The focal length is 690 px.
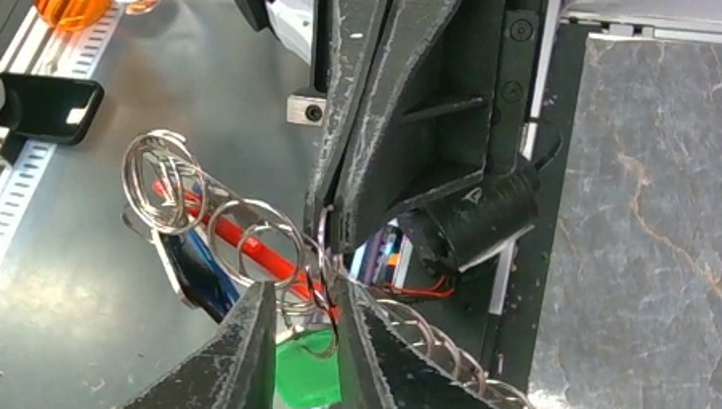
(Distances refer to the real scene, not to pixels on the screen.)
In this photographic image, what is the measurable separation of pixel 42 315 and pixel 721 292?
569mm

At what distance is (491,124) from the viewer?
213 mm

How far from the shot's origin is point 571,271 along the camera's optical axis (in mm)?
566

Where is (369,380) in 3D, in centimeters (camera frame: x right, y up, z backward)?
(0.1, -2.4, -9.2)

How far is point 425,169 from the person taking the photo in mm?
205

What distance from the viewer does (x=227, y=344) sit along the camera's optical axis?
0.349ft

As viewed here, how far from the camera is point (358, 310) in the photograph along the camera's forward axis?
4.84 inches

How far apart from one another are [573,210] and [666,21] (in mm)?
229

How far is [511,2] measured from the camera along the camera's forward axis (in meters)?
0.209

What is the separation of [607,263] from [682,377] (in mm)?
100

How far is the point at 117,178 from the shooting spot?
2.192 ft

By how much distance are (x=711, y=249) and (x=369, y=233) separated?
1.574 ft

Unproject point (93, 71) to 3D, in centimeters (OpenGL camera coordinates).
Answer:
(-29.3, 14.6, -73.9)

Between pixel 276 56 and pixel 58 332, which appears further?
pixel 276 56

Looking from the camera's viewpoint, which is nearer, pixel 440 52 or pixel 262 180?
pixel 440 52

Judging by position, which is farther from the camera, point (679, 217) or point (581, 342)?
point (679, 217)

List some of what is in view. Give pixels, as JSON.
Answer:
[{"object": "red fob", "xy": [257, 255]}, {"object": "green-headed key", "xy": [307, 371]}, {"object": "keyring", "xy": [170, 174]}]

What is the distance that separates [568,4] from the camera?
0.702m
